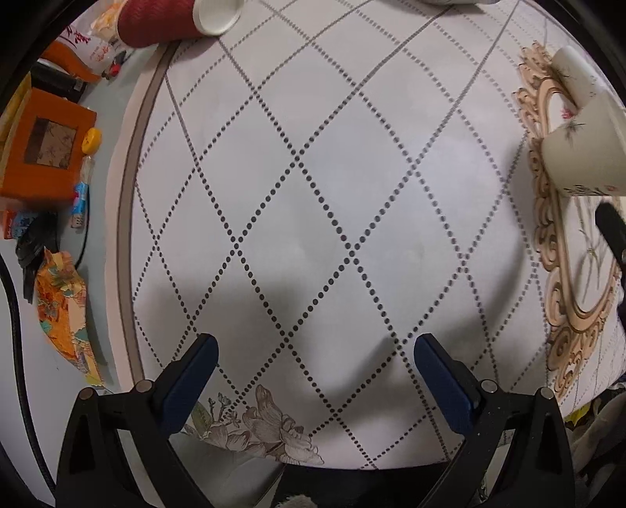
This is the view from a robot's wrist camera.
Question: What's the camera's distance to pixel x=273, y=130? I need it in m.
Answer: 0.120 metres

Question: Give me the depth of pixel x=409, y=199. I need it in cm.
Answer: 11.4 centimetres

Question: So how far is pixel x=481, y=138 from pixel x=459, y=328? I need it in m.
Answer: 0.115 metres

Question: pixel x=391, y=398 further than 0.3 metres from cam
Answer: no

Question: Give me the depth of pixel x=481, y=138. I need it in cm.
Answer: 10.6 centimetres

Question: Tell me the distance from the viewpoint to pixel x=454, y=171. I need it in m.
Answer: 0.110 metres

